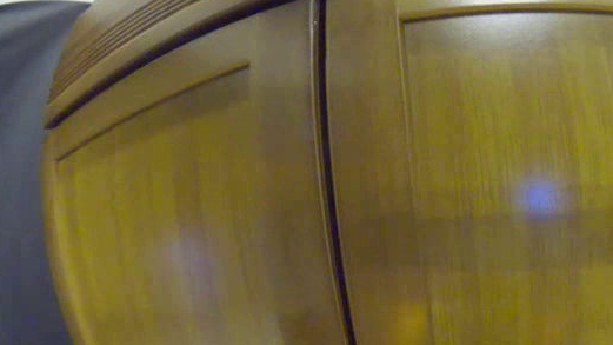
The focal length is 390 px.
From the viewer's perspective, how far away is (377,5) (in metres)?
0.141

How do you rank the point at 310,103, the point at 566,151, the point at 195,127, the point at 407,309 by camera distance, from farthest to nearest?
1. the point at 195,127
2. the point at 310,103
3. the point at 407,309
4. the point at 566,151

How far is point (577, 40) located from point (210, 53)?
0.515 feet

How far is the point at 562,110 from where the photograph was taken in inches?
4.16

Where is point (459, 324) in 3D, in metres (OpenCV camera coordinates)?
(0.053, 0.061, 0.116)

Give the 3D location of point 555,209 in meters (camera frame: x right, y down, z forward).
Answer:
(0.081, 0.010, 0.104)

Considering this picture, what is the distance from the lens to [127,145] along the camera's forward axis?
200mm

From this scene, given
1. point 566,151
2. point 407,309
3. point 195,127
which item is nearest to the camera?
point 566,151

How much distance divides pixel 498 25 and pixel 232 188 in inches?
5.00

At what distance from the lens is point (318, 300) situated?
14.3cm

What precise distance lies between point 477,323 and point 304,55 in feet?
0.450

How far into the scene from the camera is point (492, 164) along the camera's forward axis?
11.5cm

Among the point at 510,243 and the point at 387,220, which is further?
the point at 387,220

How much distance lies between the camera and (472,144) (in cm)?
11.9

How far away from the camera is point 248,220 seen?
15.9 cm

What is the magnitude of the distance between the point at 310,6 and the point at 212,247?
0.126 metres

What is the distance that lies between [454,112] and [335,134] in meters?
0.044

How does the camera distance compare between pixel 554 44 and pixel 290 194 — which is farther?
pixel 290 194

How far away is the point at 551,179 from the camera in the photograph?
106 mm

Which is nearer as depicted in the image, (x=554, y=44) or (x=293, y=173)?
(x=554, y=44)

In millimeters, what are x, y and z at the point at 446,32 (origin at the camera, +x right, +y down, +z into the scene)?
(45, -62, 126)

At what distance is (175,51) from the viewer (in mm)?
191

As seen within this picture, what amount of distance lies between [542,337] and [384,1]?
0.529 feet
